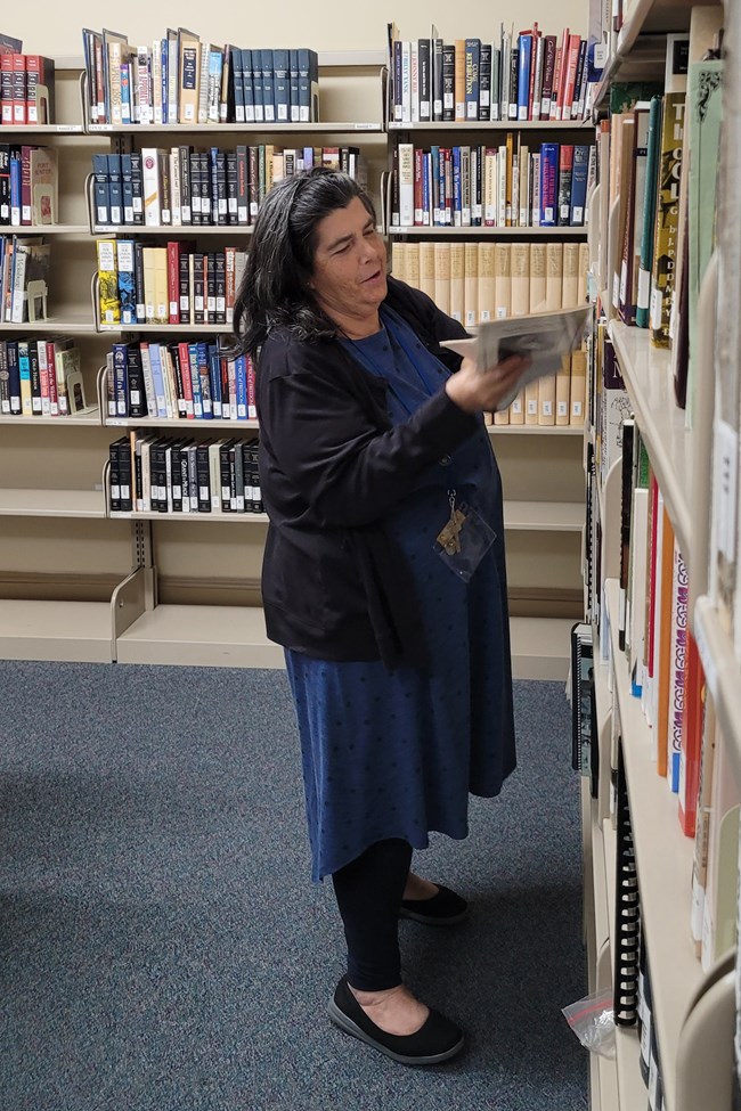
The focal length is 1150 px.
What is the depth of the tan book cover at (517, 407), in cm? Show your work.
Endpoints: (519, 391), (519, 425)
Real size ≈ 10.8 cm
Size in pixels = 425 - 391 = 34 px
Distance from the camera = focal length · real size / size in pixels = 1150 · 10.8 / 34 = 365.3 cm
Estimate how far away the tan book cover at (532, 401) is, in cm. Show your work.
Endpoints: (531, 385), (531, 425)
Real size ≈ 12.9 cm
Size in pixels = 425 - 385 = 40 px
Distance from the camera = focal length · real size / size in pixels = 1150 · 12.9 / 40 = 370.9 cm
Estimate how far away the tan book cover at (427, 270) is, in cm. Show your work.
Endpoints: (427, 241), (428, 296)
Real size ≈ 16.9 cm
Size in pixels = √((428 - 427)² + (296 - 241)²) = 55 px
Distance from the camera = focal length · real size / size in pixels = 1150 · 16.9 / 55 = 353.4 cm
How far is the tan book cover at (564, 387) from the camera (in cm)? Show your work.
Endpoints: (563, 362), (562, 426)
Real size ≈ 20.6 cm
Size in pixels = √((563 - 562)² + (426 - 362)²) = 64 px
Distance from the camera = focal length · real size / size in pixels = 1150 · 20.6 / 64 = 370.2 cm
